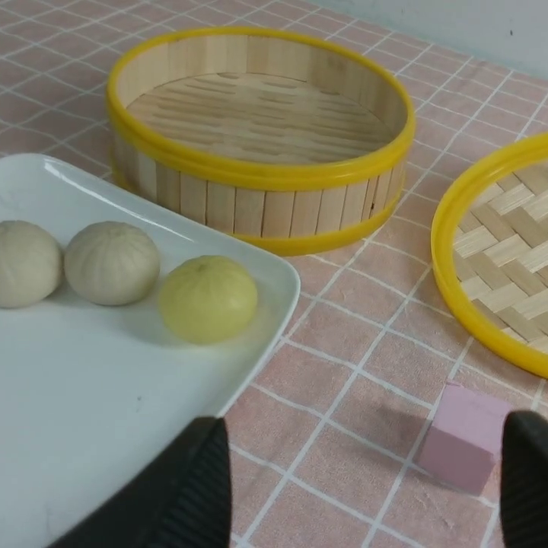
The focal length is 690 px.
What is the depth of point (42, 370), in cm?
36.2
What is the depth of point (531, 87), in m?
0.74
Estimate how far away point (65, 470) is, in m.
0.32
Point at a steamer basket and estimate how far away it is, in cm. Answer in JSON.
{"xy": [262, 119], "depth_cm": 55.8}
